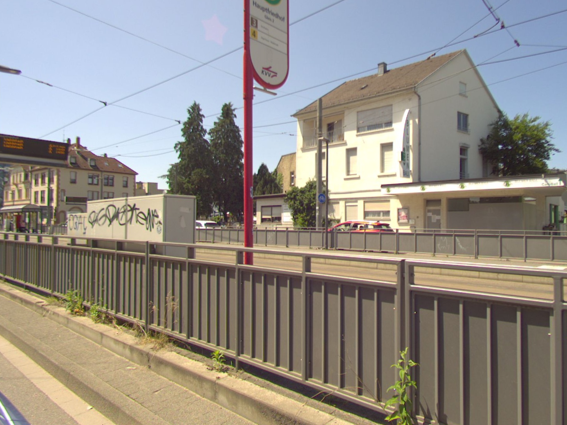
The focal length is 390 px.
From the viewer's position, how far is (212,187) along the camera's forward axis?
4878 centimetres

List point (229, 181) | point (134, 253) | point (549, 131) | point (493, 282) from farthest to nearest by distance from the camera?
point (229, 181) > point (549, 131) > point (493, 282) > point (134, 253)

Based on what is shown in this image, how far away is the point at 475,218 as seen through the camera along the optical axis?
890 inches

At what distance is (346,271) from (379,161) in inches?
673

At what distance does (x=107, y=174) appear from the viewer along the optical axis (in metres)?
80.9

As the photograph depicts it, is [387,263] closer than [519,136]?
Yes

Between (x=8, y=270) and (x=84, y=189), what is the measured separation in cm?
7725

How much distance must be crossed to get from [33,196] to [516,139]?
8522 centimetres

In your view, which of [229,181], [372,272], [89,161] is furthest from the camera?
[89,161]

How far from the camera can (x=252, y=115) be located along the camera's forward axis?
10.9ft

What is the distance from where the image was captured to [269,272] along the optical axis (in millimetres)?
11705

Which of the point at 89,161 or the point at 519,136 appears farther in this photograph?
the point at 89,161

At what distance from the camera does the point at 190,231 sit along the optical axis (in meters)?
4.15

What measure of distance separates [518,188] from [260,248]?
1331cm

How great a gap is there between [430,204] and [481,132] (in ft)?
30.9

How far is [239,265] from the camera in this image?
13.6 metres

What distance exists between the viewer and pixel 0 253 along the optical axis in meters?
8.22

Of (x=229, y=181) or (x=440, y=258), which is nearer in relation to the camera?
(x=440, y=258)

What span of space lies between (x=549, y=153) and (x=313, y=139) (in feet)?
60.5

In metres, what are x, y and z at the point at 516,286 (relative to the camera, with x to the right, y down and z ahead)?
(5.29, 1.64, 8.54)

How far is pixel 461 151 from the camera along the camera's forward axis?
2899 centimetres

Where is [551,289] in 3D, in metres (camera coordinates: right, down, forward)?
(5.79, 1.62, 8.08)

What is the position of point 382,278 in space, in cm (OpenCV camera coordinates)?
(266, 170, 1029)
